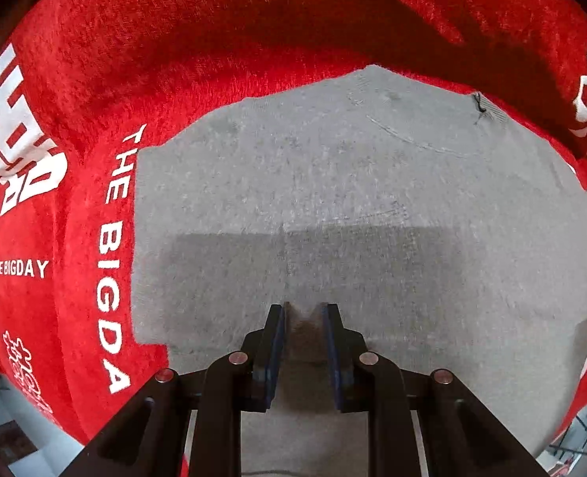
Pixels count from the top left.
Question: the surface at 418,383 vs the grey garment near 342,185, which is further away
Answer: grey garment near 342,185

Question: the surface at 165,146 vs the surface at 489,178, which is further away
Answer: surface at 165,146

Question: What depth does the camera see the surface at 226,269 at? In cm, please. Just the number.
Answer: 14.3

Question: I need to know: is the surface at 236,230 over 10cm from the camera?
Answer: Yes

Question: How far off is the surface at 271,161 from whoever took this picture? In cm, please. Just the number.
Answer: 15.6

